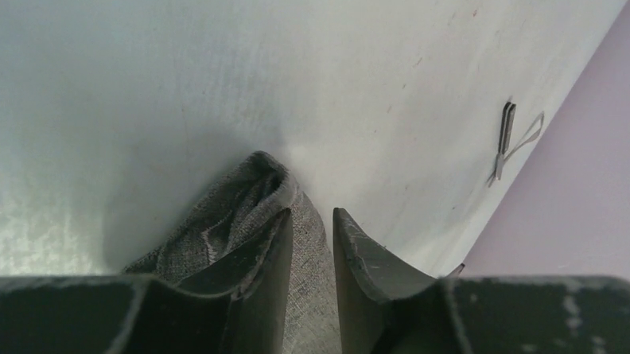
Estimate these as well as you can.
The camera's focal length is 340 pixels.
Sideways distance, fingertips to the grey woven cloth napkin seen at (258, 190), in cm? 2.0 left
